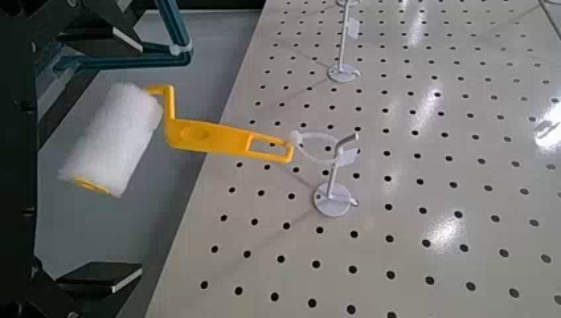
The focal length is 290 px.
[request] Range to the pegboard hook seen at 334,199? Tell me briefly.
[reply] 25.6 centimetres from the camera.
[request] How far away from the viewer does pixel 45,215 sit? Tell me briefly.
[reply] It's roughly 32.1 centimetres from the lens.
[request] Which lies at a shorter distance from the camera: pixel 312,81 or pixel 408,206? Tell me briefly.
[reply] Pretty sure it's pixel 408,206.
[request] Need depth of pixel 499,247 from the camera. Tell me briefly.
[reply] Its depth is about 22.4 centimetres.
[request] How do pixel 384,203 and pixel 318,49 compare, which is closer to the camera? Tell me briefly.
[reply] Pixel 384,203 is closest.
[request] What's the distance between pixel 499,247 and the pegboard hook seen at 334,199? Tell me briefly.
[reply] They're about 13.4 centimetres apart.
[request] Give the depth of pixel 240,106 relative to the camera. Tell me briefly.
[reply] Maybe 33.8 centimetres.
